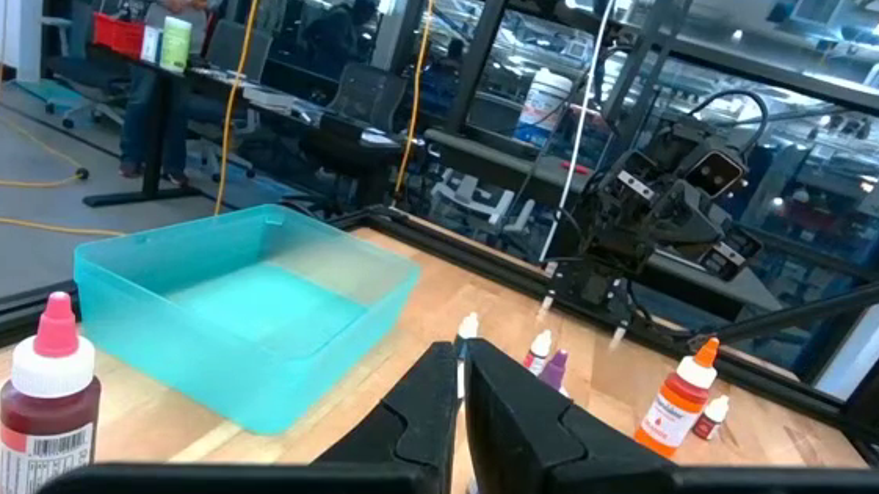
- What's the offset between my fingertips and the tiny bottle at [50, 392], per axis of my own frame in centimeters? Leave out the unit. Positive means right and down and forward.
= -15.4, +5.6, +7.5
